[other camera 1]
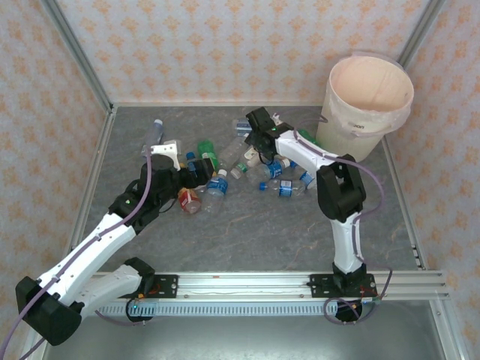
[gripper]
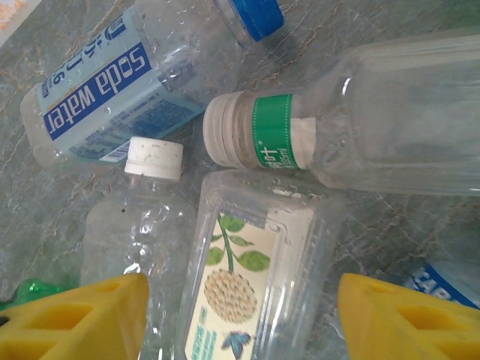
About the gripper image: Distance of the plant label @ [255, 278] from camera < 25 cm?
Yes

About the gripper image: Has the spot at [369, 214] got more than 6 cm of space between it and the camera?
Yes

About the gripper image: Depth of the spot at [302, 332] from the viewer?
Roughly 12.2 cm

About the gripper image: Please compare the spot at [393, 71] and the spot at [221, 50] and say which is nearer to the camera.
The spot at [393, 71]

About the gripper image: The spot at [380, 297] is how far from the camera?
Roughly 7.4 cm

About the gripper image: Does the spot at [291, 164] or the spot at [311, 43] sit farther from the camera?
The spot at [311, 43]

